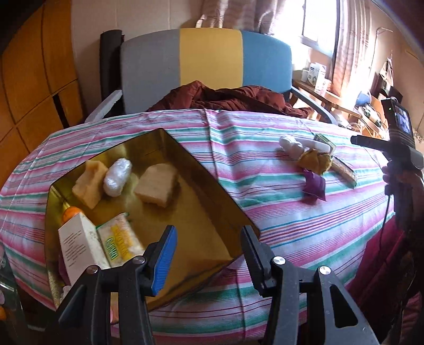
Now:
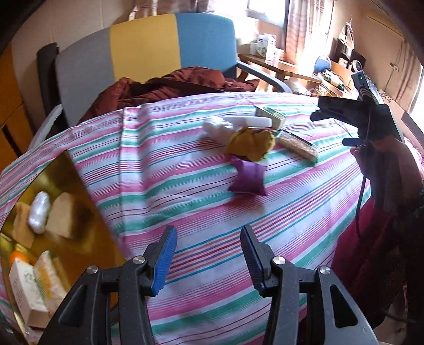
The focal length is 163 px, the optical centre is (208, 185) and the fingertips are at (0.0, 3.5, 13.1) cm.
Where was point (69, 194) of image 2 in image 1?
[171, 166]
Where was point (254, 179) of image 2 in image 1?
[319, 187]
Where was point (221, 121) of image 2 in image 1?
[294, 140]
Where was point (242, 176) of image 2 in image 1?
[312, 183]
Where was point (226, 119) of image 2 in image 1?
[296, 140]
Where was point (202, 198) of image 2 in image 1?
[284, 193]
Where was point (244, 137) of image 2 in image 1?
[311, 156]
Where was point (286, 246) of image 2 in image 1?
[335, 237]
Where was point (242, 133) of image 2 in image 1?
[310, 152]
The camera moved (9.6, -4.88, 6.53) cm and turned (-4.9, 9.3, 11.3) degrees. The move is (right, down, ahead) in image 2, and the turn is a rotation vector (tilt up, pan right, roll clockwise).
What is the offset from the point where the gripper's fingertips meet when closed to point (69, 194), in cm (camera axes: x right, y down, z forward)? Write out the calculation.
Same point in image 1: (171, 166)
Lens distortion: too large to triangulate
Estimated depth ≈ 17.7 cm
Right of the camera ≈ -20.6 cm
Down from the camera ≈ 1.3 cm
From the fingertips = (right, down, depth) − fingertips = (-20.6, 1.3, 17.7) − (0.0, 3.5, 13.1) = (-20.6, -2.2, 4.6) cm
Between the fingers? no
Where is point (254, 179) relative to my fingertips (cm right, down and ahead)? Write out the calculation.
Same point in image 1: (319, 187)
Lens distortion: too large to triangulate
Estimated depth ≈ 21.5 cm
Right of the camera ≈ 6.2 cm
Down from the camera ≈ -0.9 cm
From the fingertips = (right, down, depth) − fingertips = (6.2, -0.9, 21.5) − (0.0, 3.5, 13.1) = (6.2, -4.4, 8.4) cm
Between the fingers? no
